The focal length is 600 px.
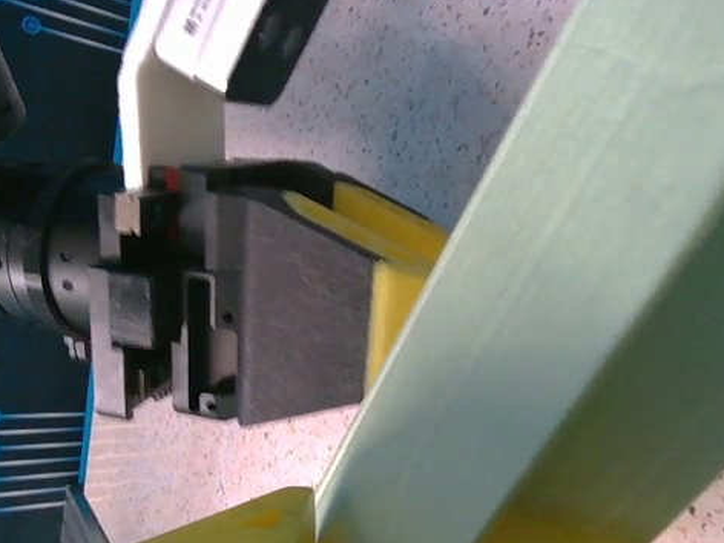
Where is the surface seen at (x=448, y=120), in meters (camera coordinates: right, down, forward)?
(0.034, -0.060, 0.241)

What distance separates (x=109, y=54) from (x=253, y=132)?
1.359ft

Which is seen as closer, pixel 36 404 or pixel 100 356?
pixel 100 356

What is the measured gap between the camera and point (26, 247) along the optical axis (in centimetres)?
18.0

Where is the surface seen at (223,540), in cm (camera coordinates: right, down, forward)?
(-1.7, 3.3, 7.2)

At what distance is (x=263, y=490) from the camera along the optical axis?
0.33 metres

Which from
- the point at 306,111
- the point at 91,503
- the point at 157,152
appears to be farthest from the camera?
the point at 91,503

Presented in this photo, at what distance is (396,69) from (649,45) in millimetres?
232

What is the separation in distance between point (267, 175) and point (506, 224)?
0.462 ft

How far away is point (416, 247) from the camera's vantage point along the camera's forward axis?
0.19 meters

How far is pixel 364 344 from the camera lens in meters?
0.14

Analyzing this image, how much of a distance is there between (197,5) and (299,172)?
62 mm

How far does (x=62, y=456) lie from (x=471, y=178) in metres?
0.67

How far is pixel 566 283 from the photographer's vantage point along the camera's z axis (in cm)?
5.3

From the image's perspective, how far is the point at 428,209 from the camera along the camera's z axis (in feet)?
0.80

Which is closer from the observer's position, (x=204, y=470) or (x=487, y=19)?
(x=487, y=19)

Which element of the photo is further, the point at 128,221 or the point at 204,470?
the point at 204,470

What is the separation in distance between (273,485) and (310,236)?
0.22 meters

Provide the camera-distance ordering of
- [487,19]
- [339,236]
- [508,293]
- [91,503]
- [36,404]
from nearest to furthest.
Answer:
[508,293] < [339,236] < [487,19] < [91,503] < [36,404]

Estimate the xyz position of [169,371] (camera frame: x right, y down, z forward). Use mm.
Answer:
(-54, 28, 168)

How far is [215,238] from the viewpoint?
0.15 m

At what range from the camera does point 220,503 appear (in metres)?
0.37

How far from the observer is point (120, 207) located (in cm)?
15.0
